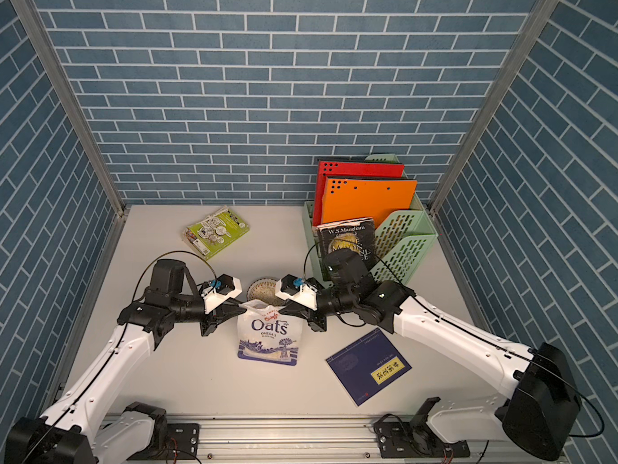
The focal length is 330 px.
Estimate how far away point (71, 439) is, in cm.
39.3
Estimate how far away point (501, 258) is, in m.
0.931
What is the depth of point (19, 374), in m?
0.758
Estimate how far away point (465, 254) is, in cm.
110.4
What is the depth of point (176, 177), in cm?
116.7
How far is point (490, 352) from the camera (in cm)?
46.2
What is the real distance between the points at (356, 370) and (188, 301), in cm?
47.9
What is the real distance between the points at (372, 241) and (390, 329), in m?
0.370
